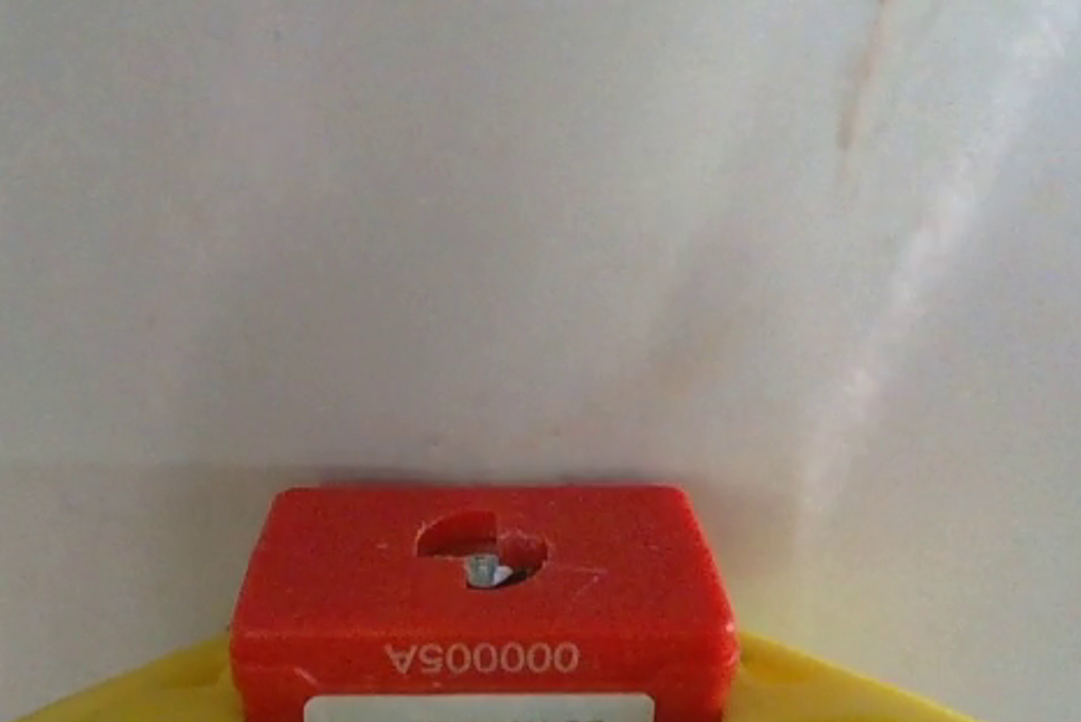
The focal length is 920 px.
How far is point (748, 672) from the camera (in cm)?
8.1
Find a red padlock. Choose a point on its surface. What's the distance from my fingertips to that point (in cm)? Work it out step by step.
Where the fingertips would meet: at (487, 682), depth ≈ 9.4 cm
Red padlock: at (483, 674), depth ≈ 6.8 cm
Ahead = object depth − fingertip depth = 6.8 − 9.4 = -2.6 cm
Right of the fingertips ≈ -0.1 cm
Down from the fingertips ≈ -1.0 cm
Distance = √(ahead² + right² + down²) = √((-2.6)² + (-0.1)² + (-1.0)²) = 2.8 cm
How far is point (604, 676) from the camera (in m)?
0.068
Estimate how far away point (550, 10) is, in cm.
7.3
